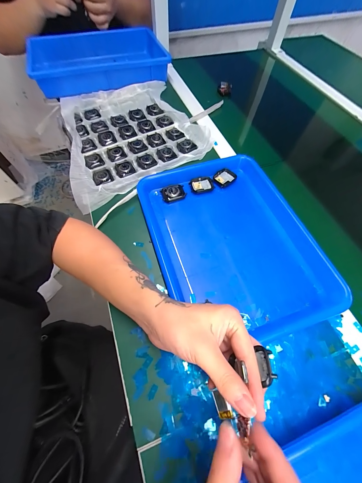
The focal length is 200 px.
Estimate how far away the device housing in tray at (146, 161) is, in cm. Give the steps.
Edges: (137, 165), (154, 158)
Real size ≈ 3.9 cm
Size in pixels = √((154 − 137)² + (165 − 158)²) = 18 px
Distance from the camera = focal length × real size ÷ size in pixels = 200 × 3.9 ÷ 18 = 43.3 cm
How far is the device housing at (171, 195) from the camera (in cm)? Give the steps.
Edges: (161, 196), (184, 190)
Real size ≈ 4.6 cm
Size in pixels = √((184 − 161)² + (196 − 190)²) = 24 px
Distance from the camera = focal length × real size ÷ size in pixels = 200 × 4.6 ÷ 24 = 38.3 cm
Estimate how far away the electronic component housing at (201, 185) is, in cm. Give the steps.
Edges: (190, 185), (213, 185)
Real size ≈ 4.7 cm
Size in pixels = 213 − 190 = 23 px
Distance from the camera = focal length × real size ÷ size in pixels = 200 × 4.7 ÷ 23 = 40.9 cm
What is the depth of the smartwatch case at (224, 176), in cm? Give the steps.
Edges: (230, 170), (218, 185)
Real size ≈ 4.0 cm
Size in pixels = √((230 − 218)² + (185 − 170)²) = 19 px
Distance from the camera = focal length × real size ÷ size in pixels = 200 × 4.0 ÷ 19 = 42.1 cm
